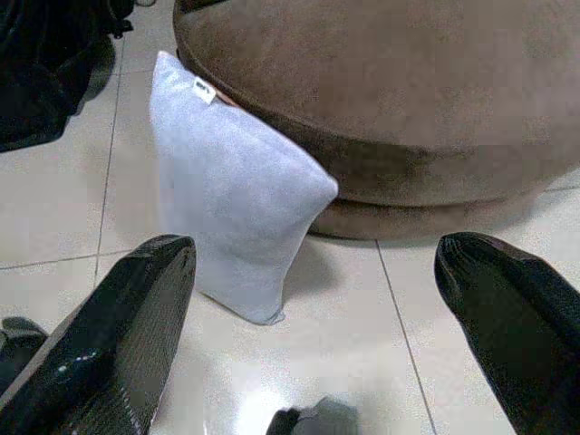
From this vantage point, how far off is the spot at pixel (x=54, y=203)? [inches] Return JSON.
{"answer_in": 32.7}

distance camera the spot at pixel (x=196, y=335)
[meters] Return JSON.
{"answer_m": 0.664}

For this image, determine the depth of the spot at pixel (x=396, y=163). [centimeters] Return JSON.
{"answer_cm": 45.9}

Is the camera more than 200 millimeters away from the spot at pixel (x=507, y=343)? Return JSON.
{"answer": false}

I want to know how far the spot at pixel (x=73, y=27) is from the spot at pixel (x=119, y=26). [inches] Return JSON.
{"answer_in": 6.3}

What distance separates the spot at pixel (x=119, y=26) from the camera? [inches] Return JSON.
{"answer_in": 43.4}

